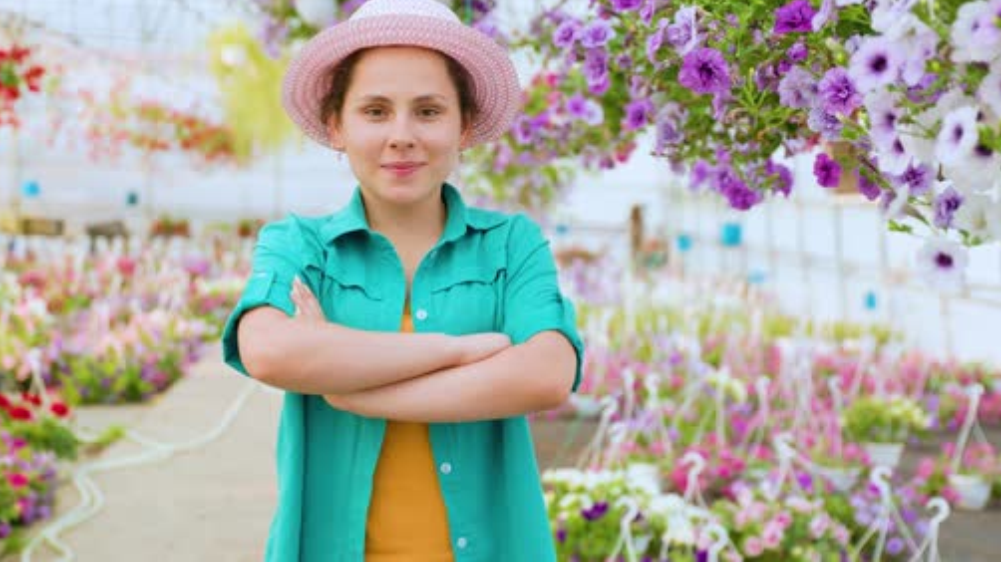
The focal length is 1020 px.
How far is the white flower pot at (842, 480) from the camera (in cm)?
325.4
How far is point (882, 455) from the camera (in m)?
3.777
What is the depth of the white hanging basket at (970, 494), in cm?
342.6
